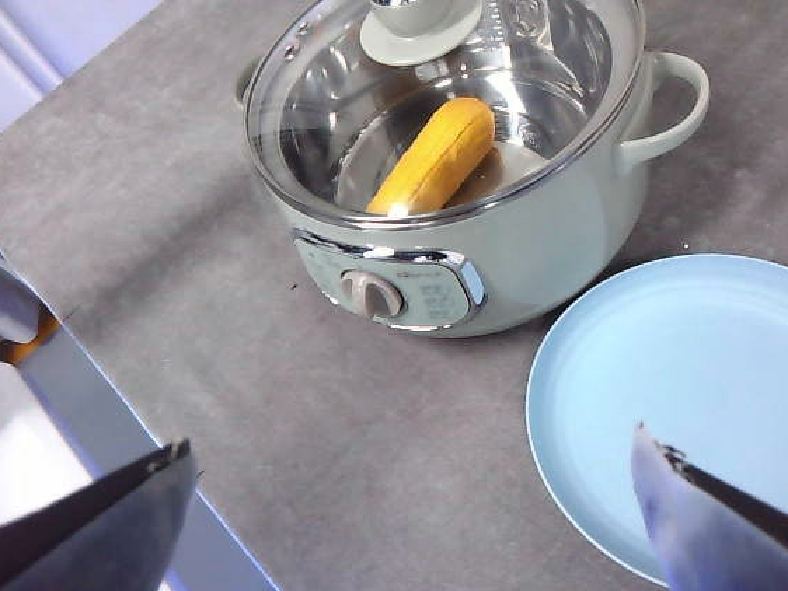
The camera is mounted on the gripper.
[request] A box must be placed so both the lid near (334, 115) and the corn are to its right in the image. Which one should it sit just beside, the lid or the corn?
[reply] the lid
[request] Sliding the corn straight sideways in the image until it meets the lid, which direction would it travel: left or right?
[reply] left
